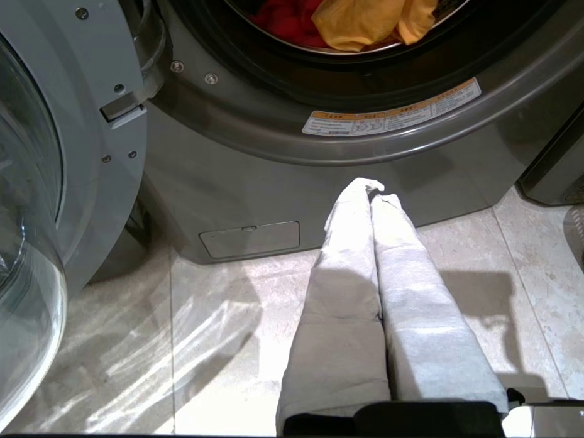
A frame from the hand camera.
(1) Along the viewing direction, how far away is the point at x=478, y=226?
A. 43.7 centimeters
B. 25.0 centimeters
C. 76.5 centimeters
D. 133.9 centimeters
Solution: C
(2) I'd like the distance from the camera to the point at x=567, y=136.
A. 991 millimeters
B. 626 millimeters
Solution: B
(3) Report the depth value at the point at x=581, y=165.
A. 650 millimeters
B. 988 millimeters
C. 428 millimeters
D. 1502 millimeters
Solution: A
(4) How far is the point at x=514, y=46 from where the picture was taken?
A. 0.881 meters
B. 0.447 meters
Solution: B
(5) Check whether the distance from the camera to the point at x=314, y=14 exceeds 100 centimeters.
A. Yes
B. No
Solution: B
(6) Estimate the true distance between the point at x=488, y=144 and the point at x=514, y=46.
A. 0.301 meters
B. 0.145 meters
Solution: B
